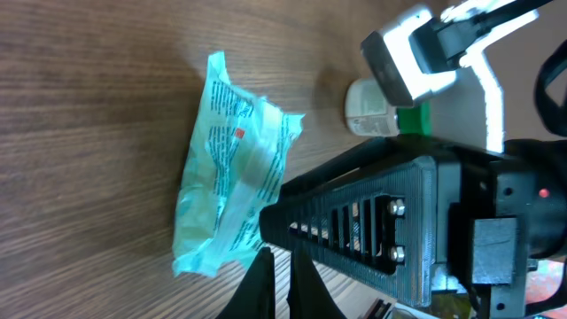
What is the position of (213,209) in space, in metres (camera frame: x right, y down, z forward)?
(-0.039, 0.027, 0.158)

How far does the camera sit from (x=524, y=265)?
105mm

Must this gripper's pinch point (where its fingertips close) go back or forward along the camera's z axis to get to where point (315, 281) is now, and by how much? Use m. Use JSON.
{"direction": "back", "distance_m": 0.025}

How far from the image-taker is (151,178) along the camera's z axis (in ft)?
0.543

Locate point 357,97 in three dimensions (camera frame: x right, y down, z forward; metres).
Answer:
(0.078, -0.067, 0.309)

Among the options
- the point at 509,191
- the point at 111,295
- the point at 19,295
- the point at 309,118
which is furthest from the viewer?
the point at 309,118

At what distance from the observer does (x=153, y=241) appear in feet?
0.557

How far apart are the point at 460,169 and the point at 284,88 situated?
165 millimetres

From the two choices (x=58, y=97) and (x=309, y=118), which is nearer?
(x=58, y=97)

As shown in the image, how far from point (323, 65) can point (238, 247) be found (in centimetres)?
20.1

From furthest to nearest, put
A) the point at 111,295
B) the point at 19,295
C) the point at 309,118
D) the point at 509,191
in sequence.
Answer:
the point at 309,118, the point at 111,295, the point at 19,295, the point at 509,191

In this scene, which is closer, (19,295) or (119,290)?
(19,295)

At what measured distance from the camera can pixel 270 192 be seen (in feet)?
0.550

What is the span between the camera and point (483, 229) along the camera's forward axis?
0.104 meters

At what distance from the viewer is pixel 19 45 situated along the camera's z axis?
0.389 feet

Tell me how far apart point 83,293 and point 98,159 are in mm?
68

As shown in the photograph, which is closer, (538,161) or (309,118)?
(538,161)

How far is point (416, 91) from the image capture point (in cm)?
13.2

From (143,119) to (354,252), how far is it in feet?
0.430

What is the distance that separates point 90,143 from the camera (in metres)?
0.141

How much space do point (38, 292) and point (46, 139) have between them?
70mm

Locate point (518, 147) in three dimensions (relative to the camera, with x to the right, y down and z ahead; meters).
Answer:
(0.113, -0.006, 0.137)

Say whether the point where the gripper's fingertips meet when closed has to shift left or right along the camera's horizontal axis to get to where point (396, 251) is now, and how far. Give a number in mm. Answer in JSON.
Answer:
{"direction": "right", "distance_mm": 48}

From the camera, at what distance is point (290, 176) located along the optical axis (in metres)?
0.263

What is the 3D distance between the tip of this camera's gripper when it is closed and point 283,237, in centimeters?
4.3

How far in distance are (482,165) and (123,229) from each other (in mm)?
174

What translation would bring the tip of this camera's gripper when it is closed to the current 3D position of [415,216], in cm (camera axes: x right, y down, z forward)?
(5.3, -1.1, 2.0)
